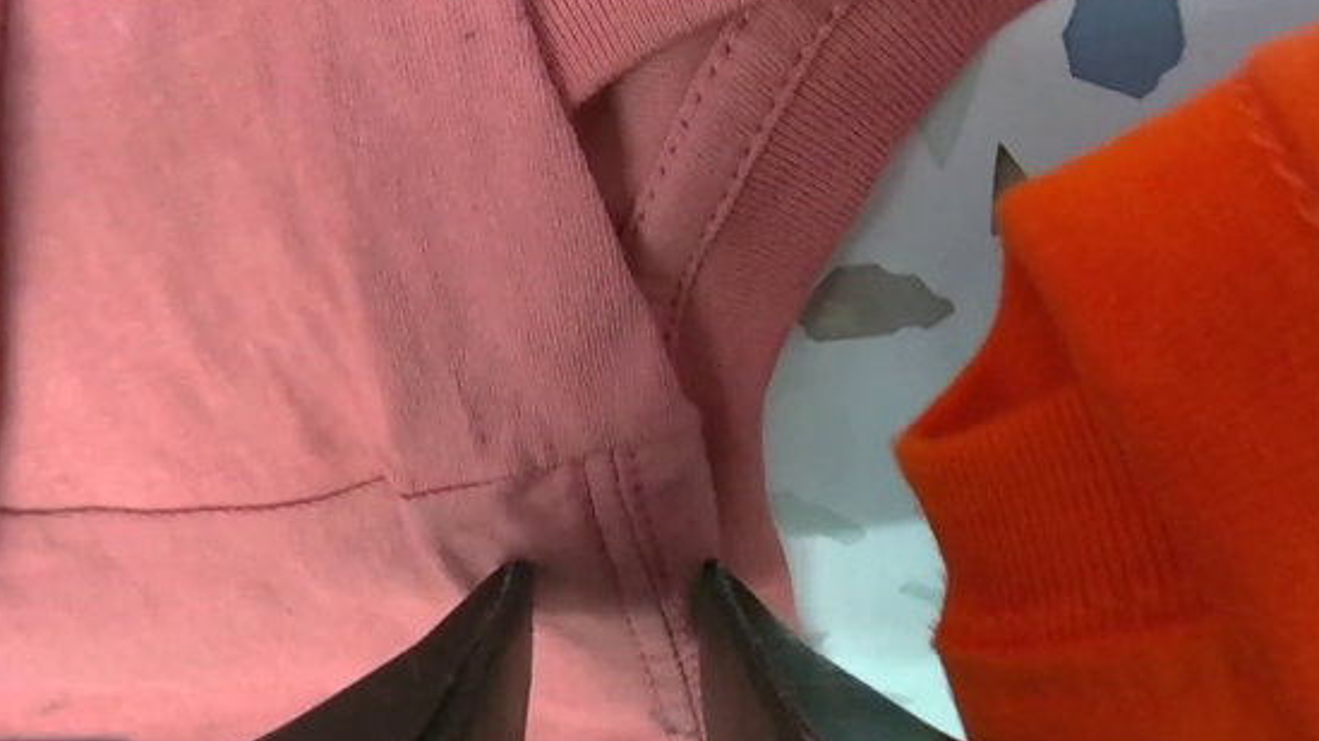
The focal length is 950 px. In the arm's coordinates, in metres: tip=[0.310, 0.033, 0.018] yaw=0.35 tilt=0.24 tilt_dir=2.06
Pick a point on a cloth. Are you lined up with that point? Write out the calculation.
Cloth: pixel (1137, 476)
Going straight down, the gripper lands at: (612, 588)
Offset right in the image ≈ 0.039 m
Offset up in the image ≈ 0.066 m
Image right, in the arm's axes = (cos(yaw), sin(yaw)) = (cos(0.35), sin(0.35)) = (0.939, 0.343)
Image up, in the arm's axes = (-sin(yaw), cos(yaw)) = (-0.343, 0.939)
Move = offset right × image right + offset up × image up = 0.039 × (0.939, 0.343) + 0.066 × (-0.343, 0.939) = (0.014, 0.075) m
Target = tip + move = (0.310, 0.033) + (0.014, 0.075) = (0.324, 0.108) m
Length of the move = √(0.014² + 0.075²) = 0.076 m
Lined up (within 0.02 m)? 0.076 ≥ 0.02, so no
